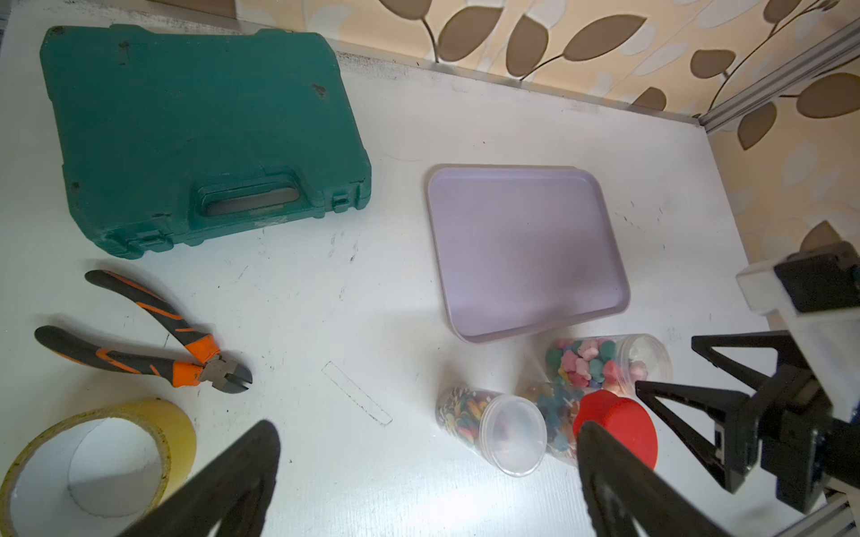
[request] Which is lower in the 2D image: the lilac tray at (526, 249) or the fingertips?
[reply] the fingertips
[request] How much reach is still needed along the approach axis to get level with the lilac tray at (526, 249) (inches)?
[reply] roughly 13.0 in
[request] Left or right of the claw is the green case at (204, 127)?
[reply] left
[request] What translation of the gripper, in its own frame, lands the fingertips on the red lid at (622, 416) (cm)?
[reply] 17.0 cm to the right, 13.9 cm down, 11.6 cm forward
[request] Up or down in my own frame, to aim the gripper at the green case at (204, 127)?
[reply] up
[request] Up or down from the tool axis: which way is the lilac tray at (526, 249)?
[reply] down
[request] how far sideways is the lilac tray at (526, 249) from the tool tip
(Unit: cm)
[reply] 14.0 cm to the right
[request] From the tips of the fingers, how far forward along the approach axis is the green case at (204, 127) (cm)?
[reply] roughly 23.6 cm
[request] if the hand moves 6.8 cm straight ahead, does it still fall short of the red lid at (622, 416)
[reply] yes
